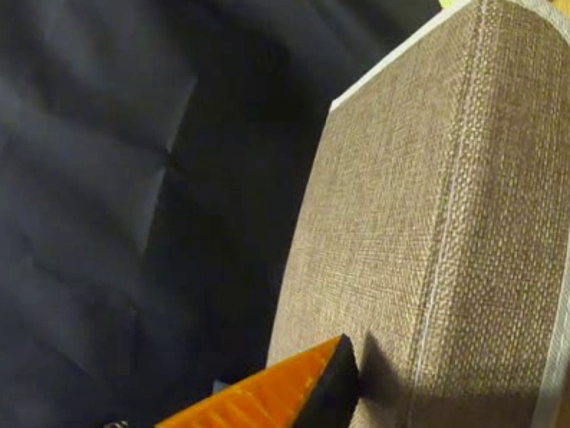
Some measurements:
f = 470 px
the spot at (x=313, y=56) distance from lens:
969 mm
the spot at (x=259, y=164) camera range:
1002 mm
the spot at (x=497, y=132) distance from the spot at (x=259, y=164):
888 mm
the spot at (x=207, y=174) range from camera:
989 mm
